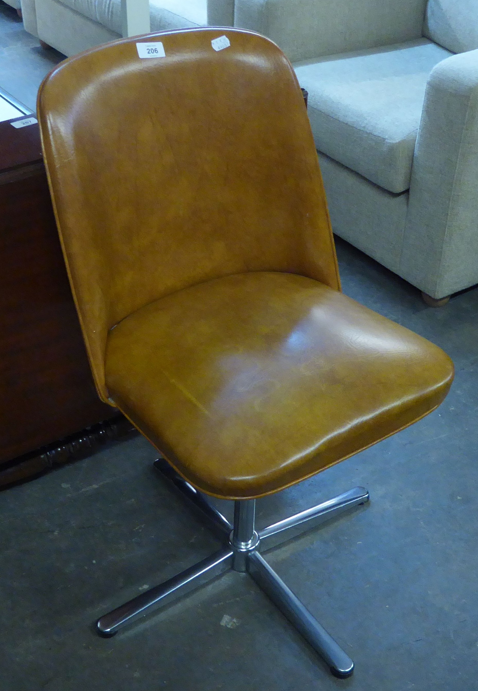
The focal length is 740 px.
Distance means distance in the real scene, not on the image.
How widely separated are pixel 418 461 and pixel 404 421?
53 cm

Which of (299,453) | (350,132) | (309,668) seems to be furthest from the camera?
(350,132)

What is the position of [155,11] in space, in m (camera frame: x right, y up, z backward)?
(-0.28, 1.12, -2.50)

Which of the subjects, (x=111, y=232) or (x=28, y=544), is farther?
(x=28, y=544)

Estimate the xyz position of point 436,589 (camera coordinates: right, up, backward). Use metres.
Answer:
(0.34, -0.42, -1.27)

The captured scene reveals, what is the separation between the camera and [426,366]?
105 centimetres

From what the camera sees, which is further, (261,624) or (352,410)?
(261,624)

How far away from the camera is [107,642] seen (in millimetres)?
1178

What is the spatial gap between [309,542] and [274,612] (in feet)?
0.53

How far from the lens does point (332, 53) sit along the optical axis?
2193 millimetres

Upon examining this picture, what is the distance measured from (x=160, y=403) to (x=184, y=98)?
1.45 ft

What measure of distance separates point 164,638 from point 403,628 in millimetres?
388

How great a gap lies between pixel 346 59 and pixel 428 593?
1535mm

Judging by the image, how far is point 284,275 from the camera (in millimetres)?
1242

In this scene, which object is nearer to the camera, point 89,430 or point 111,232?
point 111,232

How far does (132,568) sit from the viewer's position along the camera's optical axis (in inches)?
50.8

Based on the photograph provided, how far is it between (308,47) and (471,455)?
128 centimetres

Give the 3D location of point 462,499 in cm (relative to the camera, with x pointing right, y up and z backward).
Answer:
(43, -30, -143)

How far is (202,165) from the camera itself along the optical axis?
3.67 ft

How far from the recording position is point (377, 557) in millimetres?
1321

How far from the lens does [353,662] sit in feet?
3.80

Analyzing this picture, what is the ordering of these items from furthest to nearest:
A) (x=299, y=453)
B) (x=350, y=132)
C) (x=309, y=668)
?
1. (x=350, y=132)
2. (x=309, y=668)
3. (x=299, y=453)

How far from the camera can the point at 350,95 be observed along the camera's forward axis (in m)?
1.94
